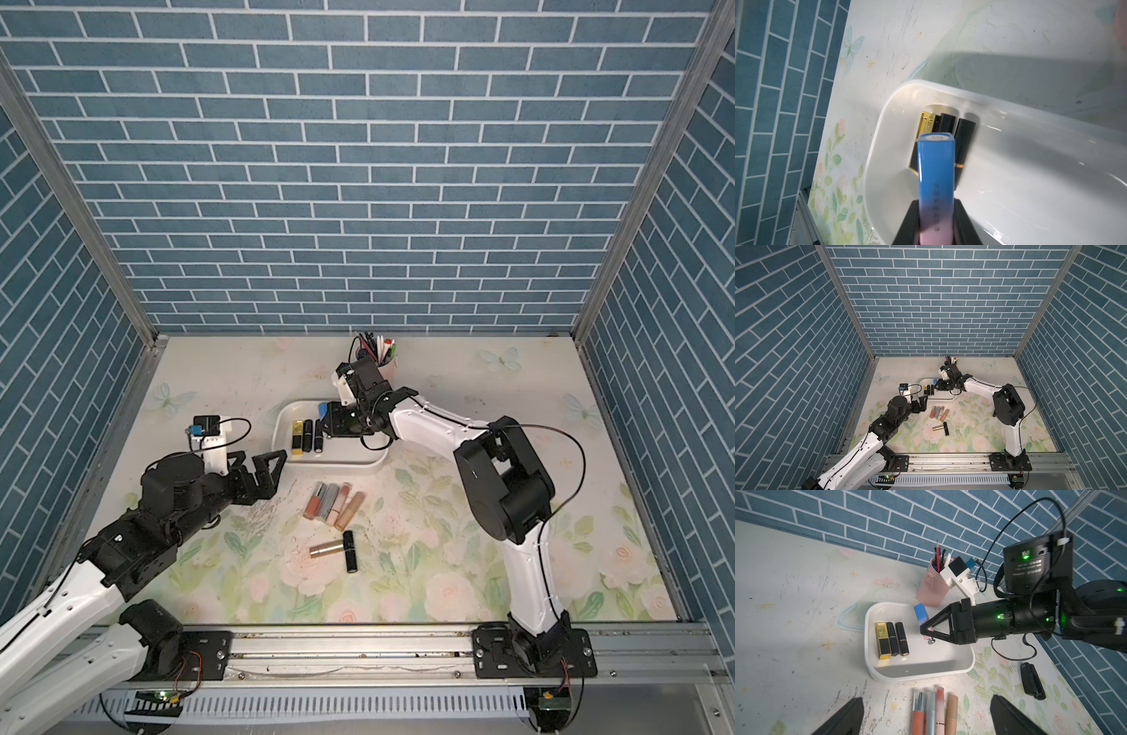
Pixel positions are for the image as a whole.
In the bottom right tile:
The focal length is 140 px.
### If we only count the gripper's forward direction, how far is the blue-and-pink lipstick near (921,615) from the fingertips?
0.167 metres

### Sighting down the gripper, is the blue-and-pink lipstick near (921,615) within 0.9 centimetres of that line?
No

